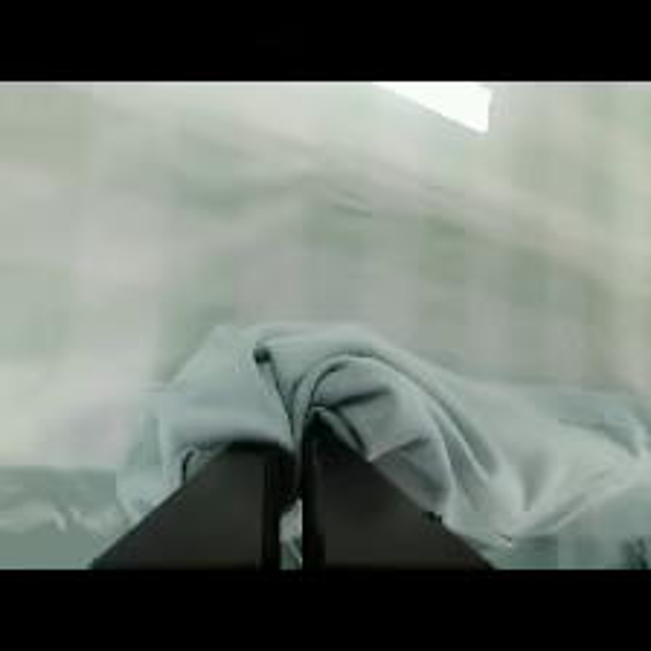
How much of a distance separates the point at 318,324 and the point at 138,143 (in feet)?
0.411

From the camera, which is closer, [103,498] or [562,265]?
[103,498]

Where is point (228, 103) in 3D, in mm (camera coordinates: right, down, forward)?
(-37, -116, 346)

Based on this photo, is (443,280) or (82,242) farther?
(443,280)

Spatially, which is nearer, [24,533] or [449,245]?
[24,533]

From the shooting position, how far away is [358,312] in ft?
1.250

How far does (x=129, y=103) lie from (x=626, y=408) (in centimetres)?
39.7

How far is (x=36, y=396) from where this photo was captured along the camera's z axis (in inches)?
11.13

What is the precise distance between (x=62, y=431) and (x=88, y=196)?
0.334 ft

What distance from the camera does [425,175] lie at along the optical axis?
1.364ft

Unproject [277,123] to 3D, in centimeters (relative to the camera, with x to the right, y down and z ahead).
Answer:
(-1.3, -11.0, 36.1)

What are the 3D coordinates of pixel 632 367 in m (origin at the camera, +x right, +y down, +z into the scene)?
(0.242, 0.023, 0.515)

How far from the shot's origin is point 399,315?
397mm

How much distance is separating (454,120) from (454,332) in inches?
5.22

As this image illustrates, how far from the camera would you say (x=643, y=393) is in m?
0.520

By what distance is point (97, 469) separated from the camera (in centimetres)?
29.3

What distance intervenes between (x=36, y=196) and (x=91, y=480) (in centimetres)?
12.1

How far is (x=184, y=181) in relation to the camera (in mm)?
329

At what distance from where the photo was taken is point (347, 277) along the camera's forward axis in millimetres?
379

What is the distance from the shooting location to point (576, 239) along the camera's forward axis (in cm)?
49.3

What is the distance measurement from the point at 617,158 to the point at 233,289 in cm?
34.7
